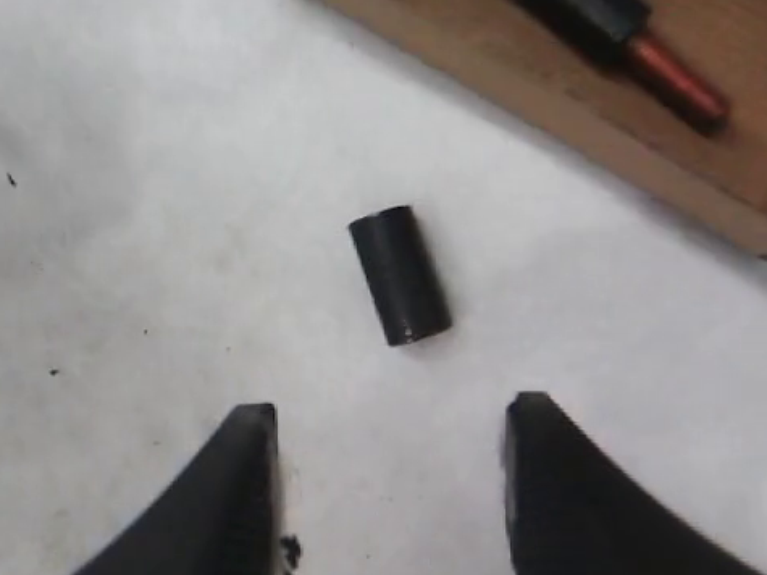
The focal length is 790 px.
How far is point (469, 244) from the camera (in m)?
0.20
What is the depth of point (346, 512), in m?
0.20
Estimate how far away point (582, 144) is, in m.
0.18
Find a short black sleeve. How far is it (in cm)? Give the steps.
Location: (399, 275)
Endpoints: (380, 212), (423, 338)
Size in pixels = sqrt((423 - 380)^2 + (338 - 212)^2) = 133 px
Actual size ≈ 3.3 cm
Depth = focal length * actual size / size in pixels = 790 * 3.3 / 133 = 19.6 cm
